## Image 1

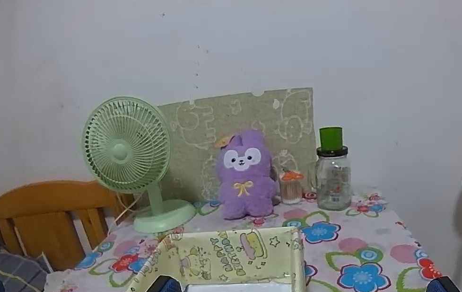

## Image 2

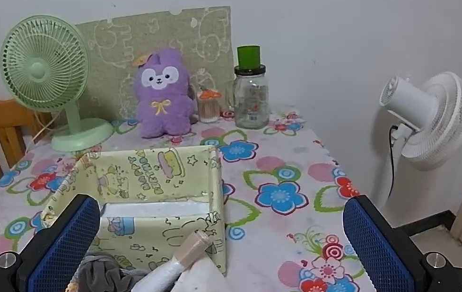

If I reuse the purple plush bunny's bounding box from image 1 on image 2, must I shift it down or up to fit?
up
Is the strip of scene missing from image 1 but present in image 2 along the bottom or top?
bottom
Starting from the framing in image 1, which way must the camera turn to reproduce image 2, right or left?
right
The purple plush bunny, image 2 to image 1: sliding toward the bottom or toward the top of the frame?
toward the bottom
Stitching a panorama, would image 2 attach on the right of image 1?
yes
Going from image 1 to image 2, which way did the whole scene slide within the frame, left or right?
left
